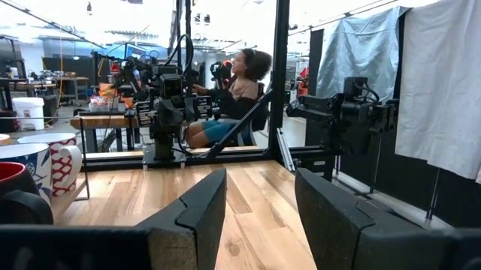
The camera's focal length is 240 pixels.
The side of the gripper that the blue mug at pixel (28, 154) is on is the left.
The lateral correction needed for the black mug at pixel (25, 209) is to the left.
Ignoring sideways offset, the blue mug at pixel (28, 154) is ahead of the fingertips along the tool axis by 22.4 cm.
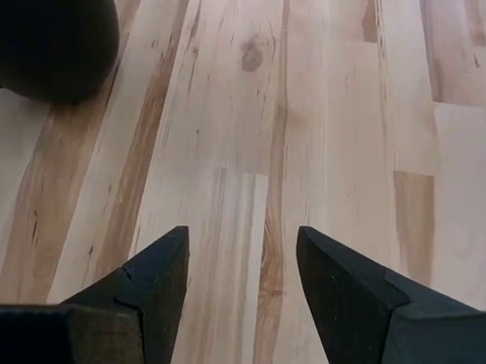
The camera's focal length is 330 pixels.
The side of the gripper that the dark mug is on is the left.
Ignoring sideways offset, the dark mug is ahead of the fingertips along the tool axis by 11.6 cm.
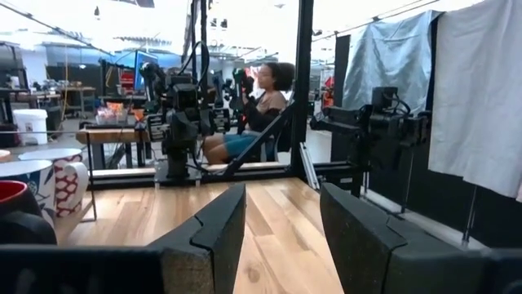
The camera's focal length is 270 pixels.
The side of the gripper that the black mug at pixel (26, 229) is on is the left.
Ignoring sideways offset, the black mug at pixel (26, 229) is ahead of the fingertips along the tool axis by 11.4 cm.
